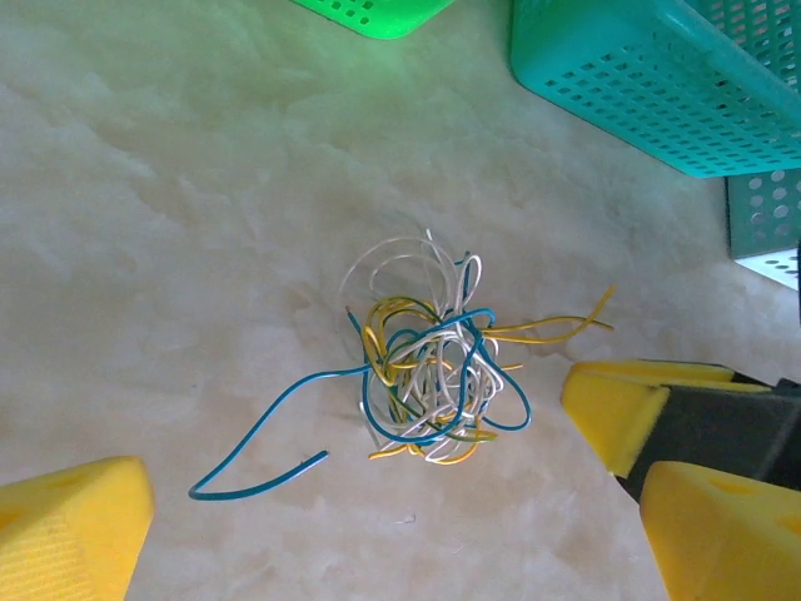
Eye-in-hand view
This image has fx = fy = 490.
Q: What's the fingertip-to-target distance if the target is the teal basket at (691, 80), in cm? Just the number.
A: 26.3
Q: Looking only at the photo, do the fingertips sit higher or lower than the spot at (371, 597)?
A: Higher
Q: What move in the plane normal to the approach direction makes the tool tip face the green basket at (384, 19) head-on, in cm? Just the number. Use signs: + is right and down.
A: -0.6, -9.1
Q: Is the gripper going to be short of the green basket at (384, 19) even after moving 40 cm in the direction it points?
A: No
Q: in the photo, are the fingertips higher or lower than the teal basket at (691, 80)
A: Lower
